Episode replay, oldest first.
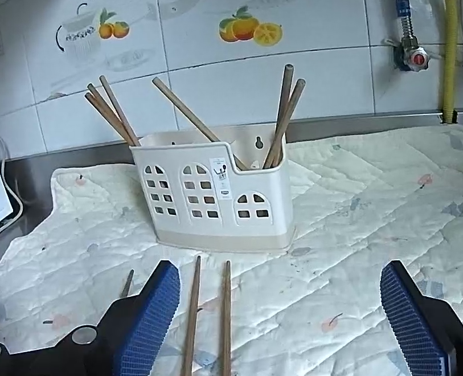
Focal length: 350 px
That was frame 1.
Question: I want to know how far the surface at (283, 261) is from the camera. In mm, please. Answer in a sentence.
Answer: It's about 392 millimetres away.

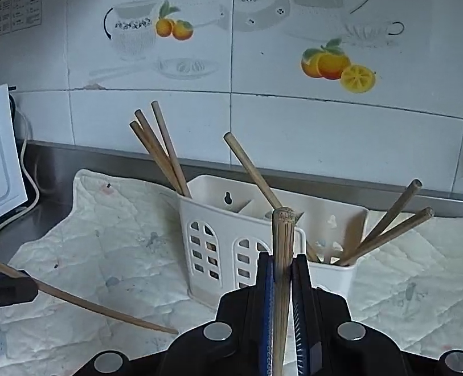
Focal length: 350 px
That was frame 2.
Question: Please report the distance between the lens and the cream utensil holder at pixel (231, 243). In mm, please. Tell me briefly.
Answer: Estimated at 347 millimetres.

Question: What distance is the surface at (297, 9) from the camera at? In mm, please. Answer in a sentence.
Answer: It's 411 millimetres away.

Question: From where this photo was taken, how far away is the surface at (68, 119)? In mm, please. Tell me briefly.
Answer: Somewhere near 622 millimetres.

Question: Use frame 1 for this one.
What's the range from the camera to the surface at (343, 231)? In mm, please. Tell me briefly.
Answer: Close to 425 millimetres.

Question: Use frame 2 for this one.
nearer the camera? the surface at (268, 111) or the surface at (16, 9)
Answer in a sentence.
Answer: The surface at (268, 111) is nearer the lens.

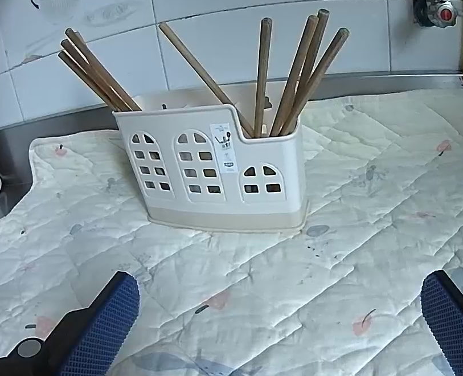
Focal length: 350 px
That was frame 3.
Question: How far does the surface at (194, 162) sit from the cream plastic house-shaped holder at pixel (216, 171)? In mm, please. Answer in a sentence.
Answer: It comes to 24 millimetres.

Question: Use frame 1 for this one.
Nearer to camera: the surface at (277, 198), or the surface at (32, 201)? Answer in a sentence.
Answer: It's the surface at (277, 198).

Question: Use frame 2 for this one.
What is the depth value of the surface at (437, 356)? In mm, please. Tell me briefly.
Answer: 301 millimetres or so.

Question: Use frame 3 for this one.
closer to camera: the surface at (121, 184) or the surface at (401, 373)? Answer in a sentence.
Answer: The surface at (401, 373) is nearer.

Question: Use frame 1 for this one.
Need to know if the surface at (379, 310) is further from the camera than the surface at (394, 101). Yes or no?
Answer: No

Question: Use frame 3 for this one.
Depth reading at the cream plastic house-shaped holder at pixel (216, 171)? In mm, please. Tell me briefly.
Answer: 347 millimetres, roughly.

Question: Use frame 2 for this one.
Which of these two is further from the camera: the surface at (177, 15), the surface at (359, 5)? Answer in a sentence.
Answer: I'd go with the surface at (177, 15).

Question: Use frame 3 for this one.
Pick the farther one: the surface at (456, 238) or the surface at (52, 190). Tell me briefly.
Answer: Looks like the surface at (52, 190).

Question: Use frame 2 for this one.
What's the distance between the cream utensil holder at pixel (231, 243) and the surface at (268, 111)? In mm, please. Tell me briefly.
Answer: Around 216 millimetres, point to point.

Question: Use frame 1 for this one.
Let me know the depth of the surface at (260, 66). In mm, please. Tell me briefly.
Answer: 528 millimetres, roughly.

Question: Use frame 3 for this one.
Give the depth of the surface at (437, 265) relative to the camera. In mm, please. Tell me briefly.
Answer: Looks like 269 millimetres.

